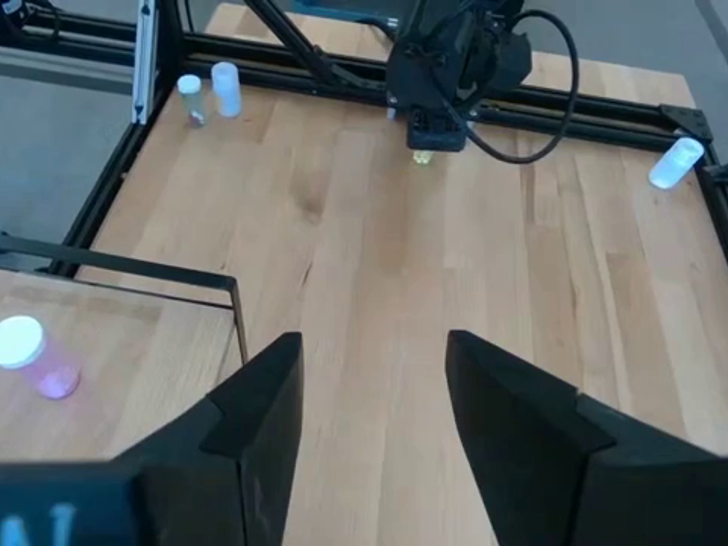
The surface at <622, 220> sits 616 millimeters from the camera.
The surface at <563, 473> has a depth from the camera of 67 millimeters.
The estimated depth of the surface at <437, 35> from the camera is 371 millimeters.
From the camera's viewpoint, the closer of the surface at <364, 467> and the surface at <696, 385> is the surface at <364, 467>.
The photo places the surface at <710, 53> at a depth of 2496 millimeters.
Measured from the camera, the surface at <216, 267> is 512 millimeters away.
